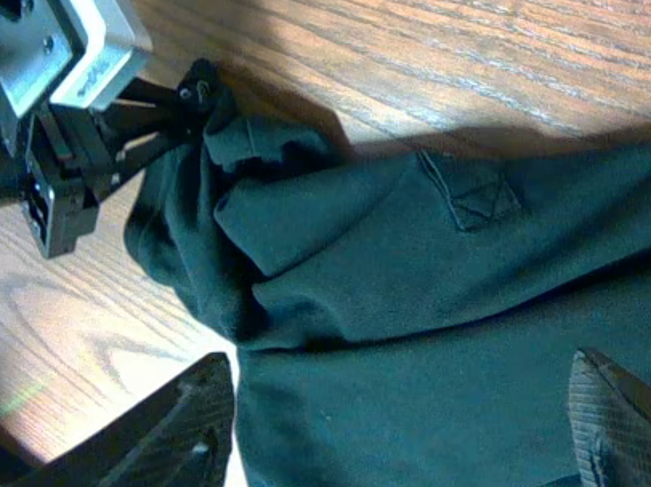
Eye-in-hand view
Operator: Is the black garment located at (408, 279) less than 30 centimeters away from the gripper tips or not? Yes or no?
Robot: yes
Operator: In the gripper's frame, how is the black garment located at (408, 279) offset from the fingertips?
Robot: right by 0.4 centimeters / down by 5.5 centimeters / forward by 12.3 centimeters
